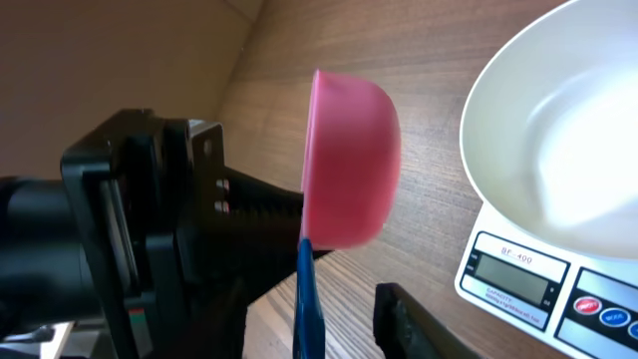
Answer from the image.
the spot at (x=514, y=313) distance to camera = 25.2 centimetres.
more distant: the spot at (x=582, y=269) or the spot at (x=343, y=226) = The spot at (x=582, y=269).
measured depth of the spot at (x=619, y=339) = 20.9 centimetres.
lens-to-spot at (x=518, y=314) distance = 25.1 centimetres.
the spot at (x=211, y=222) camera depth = 11.0 centimetres.
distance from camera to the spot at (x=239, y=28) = 81.6 centimetres.
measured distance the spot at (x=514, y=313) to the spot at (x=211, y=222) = 25.6 centimetres.
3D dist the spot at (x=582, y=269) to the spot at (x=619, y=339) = 4.4 centimetres.
